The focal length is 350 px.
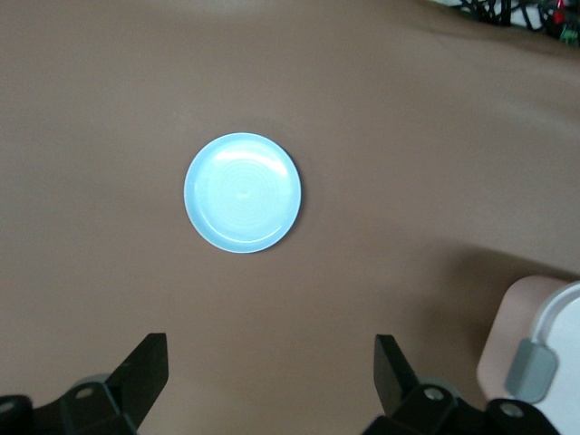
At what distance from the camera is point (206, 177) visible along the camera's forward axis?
556 mm

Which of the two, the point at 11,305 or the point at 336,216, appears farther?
the point at 11,305

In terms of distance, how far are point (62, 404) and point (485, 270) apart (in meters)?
0.546

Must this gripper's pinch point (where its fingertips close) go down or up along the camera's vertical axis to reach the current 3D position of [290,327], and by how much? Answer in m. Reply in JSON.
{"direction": "down", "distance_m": 0.108}

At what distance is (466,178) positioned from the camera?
512 mm

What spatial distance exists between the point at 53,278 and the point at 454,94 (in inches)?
28.57

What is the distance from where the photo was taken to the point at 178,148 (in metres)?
0.568

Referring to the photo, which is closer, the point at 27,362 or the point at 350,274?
the point at 350,274

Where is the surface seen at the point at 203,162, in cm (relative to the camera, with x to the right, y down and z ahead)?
(-14.1, -9.2, 55.2)

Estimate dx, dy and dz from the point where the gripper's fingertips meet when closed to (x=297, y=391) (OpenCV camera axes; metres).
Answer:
(0.018, 0.214, 0.405)

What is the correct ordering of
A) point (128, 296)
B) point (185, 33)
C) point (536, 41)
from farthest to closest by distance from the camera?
1. point (128, 296)
2. point (185, 33)
3. point (536, 41)

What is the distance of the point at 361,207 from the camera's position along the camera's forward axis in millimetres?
535

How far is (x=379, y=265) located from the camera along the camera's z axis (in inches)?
21.18

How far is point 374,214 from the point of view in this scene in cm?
53.3

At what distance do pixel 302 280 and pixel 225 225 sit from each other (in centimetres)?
15.1

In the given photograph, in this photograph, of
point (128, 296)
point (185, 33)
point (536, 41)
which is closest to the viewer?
point (536, 41)

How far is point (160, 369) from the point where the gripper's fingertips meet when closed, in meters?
0.049

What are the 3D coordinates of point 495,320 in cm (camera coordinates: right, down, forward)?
(29.8, 14.6, 51.3)

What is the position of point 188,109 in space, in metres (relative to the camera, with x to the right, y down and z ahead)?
(-0.168, -0.180, 0.561)

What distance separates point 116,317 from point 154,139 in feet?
1.026

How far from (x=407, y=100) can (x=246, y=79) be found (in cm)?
24.7

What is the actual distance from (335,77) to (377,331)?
1.292ft

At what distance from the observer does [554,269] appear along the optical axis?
50.5cm

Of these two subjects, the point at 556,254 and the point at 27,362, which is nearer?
the point at 556,254

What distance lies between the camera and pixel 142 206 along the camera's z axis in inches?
22.97

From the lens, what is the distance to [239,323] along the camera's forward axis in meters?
0.574

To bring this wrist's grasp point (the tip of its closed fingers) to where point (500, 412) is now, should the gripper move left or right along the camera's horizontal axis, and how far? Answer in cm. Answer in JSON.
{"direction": "right", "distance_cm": 6.7}
